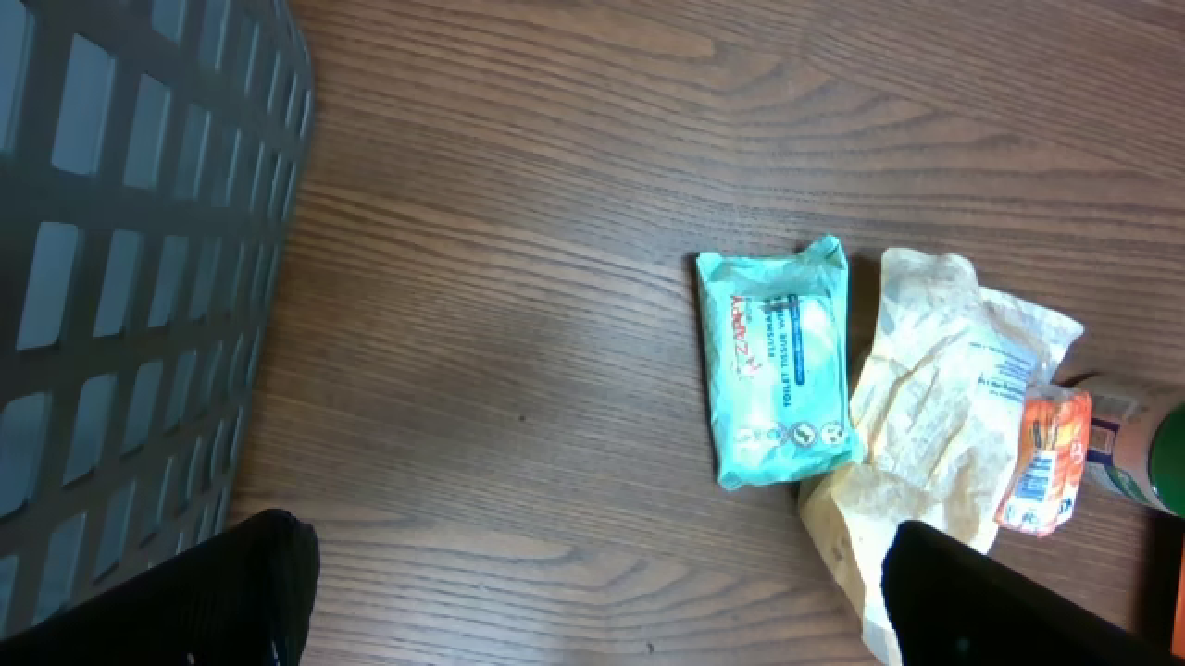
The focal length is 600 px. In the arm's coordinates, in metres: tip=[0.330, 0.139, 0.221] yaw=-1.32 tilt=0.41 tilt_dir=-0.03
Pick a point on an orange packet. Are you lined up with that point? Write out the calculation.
Orange packet: pixel (1034, 509)
Spot straight below the gripper: (544, 369)
Error right in the image ≈ 0.254 m
Error up in the image ≈ -0.070 m
Image right, in the arm's axes = (cos(yaw), sin(yaw)) = (cos(-1.32), sin(-1.32)) = (0.248, -0.969)
Image up, in the arm's axes = (-sin(yaw), cos(yaw)) = (0.969, 0.248)
Move = error right × image right + error up × image up = 0.254 × (0.248, -0.969) + (-0.070) × (0.969, 0.248) = (-0.005, -0.263) m
Target = tip + move = (0.330, 0.139) + (-0.005, -0.263) = (0.325, -0.124) m
Length of the move = √((-0.005)² + (-0.263)²) = 0.263 m
Lined up (within 0.02 m)? 0.263 ≥ 0.02, so no
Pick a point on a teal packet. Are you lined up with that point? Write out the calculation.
Teal packet: pixel (771, 298)
Spot straight below the gripper: (544, 369)
Error right in the image ≈ 0.114 m
Error up in the image ≈ 0.039 m
Image right, in the arm's axes = (cos(yaw), sin(yaw)) = (cos(-1.32), sin(-1.32)) = (0.248, -0.969)
Image up, in the arm's axes = (-sin(yaw), cos(yaw)) = (0.969, 0.248)
Move = error right × image right + error up × image up = 0.114 × (0.248, -0.969) + 0.039 × (0.969, 0.248) = (0.066, -0.101) m
Target = tip + move = (0.330, 0.139) + (0.066, -0.101) = (0.396, 0.038) m
Length of the move = √(0.066² + (-0.101)²) = 0.121 m
Lined up (within 0.02 m)? 0.121 ≥ 0.02, so no
